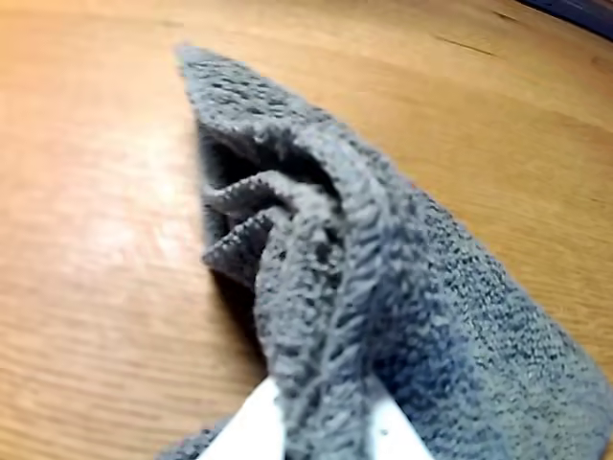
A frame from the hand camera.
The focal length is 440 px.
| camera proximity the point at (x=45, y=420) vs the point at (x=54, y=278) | The point at (x=45, y=420). |
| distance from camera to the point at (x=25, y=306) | 133 mm. |
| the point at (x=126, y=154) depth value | 179 mm. |
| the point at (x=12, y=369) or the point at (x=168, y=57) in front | The point at (x=12, y=369). |
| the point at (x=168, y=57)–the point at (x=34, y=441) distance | 201 mm. |
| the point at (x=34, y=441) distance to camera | 107 mm. |
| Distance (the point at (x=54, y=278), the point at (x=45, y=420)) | 54 mm. |
